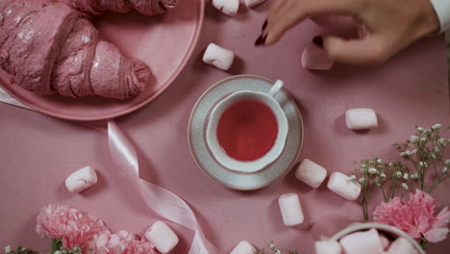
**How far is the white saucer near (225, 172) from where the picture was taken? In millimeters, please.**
approximately 701 millimeters

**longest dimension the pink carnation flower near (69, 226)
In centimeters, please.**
approximately 8.2 centimeters

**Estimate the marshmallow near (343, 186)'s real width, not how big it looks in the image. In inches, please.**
approximately 0.9 inches

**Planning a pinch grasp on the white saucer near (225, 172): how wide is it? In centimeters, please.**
approximately 13.2 centimeters

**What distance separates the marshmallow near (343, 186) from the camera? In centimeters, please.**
approximately 69.9 centimeters

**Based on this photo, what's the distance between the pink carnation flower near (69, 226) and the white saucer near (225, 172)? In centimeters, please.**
approximately 18.4 centimeters

